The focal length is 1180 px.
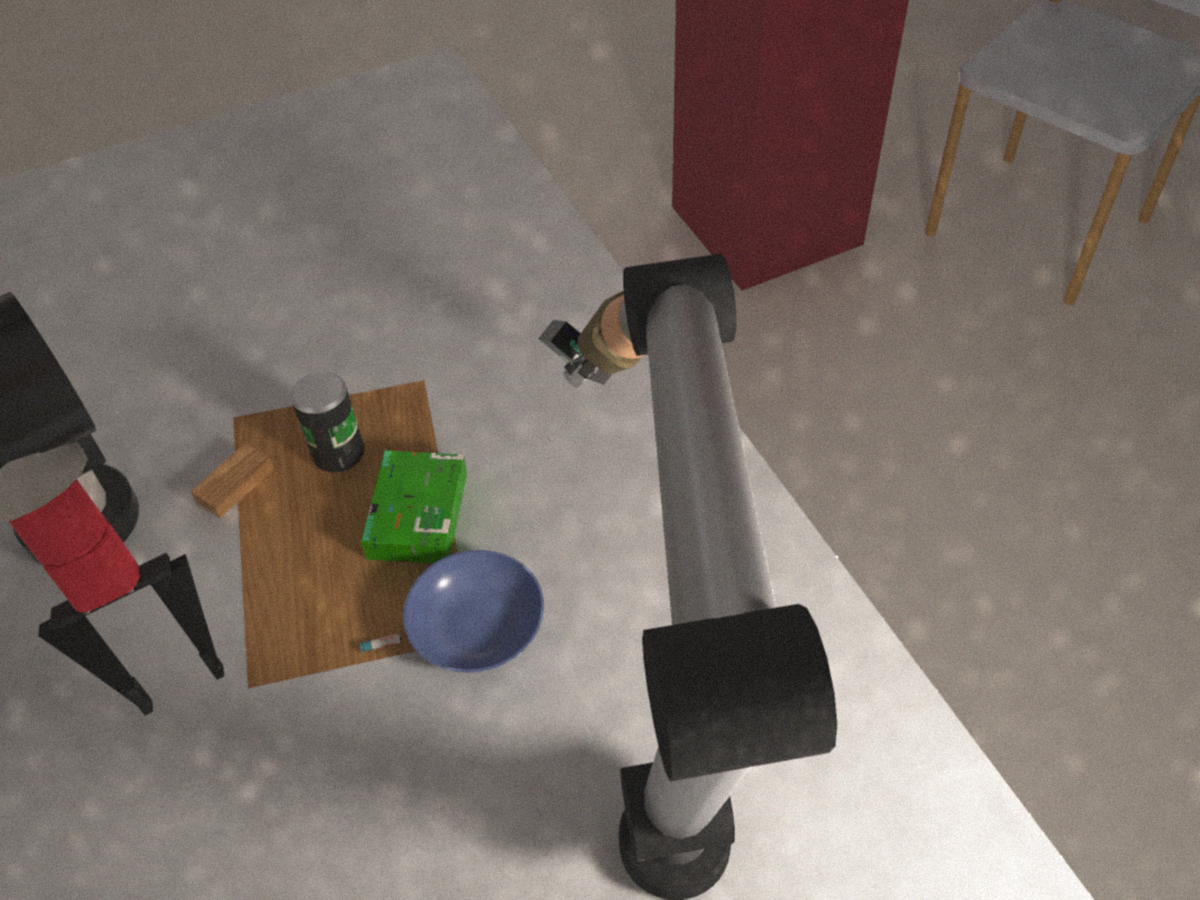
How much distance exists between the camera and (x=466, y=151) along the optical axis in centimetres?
187.1

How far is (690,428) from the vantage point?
0.85 m

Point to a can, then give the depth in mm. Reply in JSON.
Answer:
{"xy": [328, 421], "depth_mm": 1395}

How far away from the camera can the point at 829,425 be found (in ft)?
8.49

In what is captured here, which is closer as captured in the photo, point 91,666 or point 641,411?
point 91,666

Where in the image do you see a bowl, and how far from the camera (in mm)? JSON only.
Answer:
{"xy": [473, 611], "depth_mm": 1337}

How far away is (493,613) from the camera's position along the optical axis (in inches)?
52.52

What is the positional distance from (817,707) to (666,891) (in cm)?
56.6

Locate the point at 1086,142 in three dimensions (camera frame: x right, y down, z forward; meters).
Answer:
(1.305, -0.825, 3.173)

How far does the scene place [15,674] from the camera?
1.31 m

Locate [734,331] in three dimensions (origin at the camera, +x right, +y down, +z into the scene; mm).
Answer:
(123, -108, 1083)

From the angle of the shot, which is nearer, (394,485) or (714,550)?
(714,550)

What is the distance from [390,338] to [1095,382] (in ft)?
5.67

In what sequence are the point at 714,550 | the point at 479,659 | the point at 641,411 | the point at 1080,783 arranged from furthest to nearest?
the point at 1080,783 → the point at 641,411 → the point at 479,659 → the point at 714,550

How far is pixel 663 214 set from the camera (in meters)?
3.05

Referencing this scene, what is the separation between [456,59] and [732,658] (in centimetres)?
163.8

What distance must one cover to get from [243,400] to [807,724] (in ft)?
3.66

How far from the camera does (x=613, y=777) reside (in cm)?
121.3

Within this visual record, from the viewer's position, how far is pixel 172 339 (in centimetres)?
163.0
